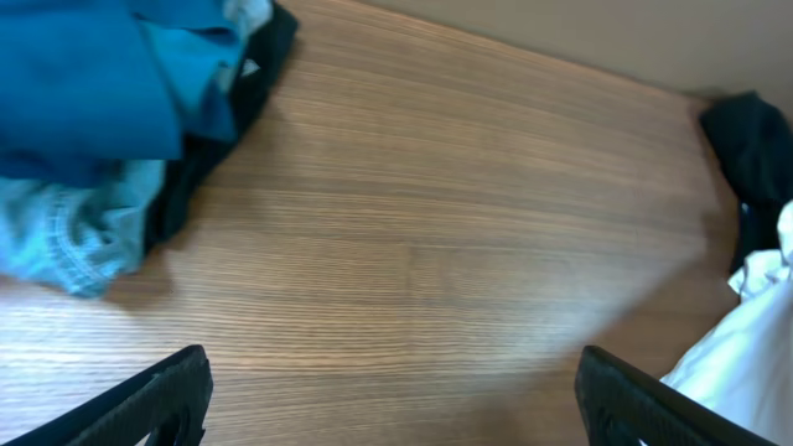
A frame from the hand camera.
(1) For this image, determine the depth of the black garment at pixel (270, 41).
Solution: Around 34.9 centimeters.
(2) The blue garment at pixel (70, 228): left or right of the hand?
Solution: Pretty sure it's left.
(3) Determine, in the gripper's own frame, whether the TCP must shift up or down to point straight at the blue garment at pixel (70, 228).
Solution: You'd move down.
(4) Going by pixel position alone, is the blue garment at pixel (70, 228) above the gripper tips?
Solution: Yes.
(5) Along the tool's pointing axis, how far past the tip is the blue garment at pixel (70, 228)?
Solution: 11.4 centimeters.
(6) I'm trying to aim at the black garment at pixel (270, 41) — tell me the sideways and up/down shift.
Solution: You'd go 11.0 centimeters left and 6.2 centimeters up.
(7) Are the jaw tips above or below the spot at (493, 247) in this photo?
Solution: In the photo, the jaw tips are below the spot at (493, 247).
